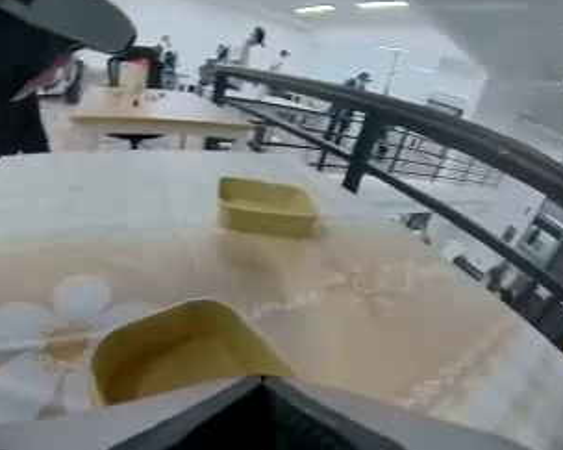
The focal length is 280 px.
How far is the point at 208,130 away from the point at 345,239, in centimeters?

About 93.5 cm

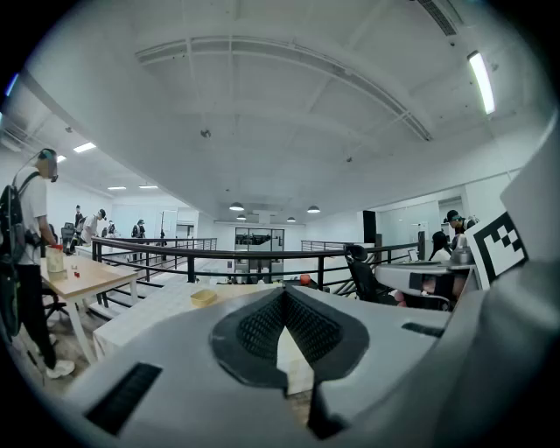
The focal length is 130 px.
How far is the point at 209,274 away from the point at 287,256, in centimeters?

About 81.3 cm

